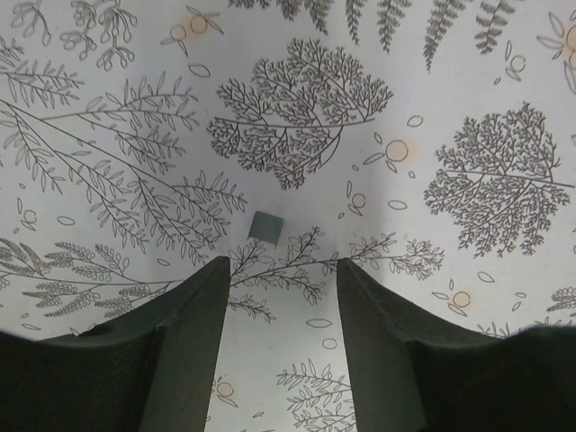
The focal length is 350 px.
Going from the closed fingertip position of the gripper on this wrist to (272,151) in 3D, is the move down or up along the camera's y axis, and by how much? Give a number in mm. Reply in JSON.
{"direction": "up", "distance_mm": 47}

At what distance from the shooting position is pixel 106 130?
0.147 meters

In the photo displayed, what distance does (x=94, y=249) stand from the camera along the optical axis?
0.157 m

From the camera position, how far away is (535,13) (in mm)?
132

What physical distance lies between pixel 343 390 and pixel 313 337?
30 millimetres

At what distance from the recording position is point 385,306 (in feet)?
0.303

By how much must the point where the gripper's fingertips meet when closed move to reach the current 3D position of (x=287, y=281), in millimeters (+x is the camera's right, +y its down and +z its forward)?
(3, 8, 6)

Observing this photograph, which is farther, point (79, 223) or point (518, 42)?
point (79, 223)

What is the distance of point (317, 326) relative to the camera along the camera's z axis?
0.158 meters

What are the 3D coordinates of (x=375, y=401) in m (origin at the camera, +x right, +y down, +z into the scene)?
(0.021, 0.045, 0.086)

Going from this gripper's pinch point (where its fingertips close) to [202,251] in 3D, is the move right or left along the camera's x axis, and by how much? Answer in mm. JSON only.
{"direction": "left", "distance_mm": 35}

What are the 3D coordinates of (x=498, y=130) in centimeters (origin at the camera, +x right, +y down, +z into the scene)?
(8.4, -3.6, 14.0)

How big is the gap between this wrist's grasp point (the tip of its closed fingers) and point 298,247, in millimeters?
10

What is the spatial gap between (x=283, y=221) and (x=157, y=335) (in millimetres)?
85

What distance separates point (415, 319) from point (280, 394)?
107 mm

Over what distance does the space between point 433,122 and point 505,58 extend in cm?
3.6

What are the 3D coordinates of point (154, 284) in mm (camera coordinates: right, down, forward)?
(-62, 29, 158)

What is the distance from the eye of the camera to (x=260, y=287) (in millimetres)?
156

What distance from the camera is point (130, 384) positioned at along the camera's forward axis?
0.189ft

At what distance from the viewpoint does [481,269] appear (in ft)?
0.492

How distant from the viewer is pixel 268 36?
13.8 cm

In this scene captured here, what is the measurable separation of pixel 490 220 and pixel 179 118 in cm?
13.7

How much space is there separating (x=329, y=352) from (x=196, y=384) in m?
0.078
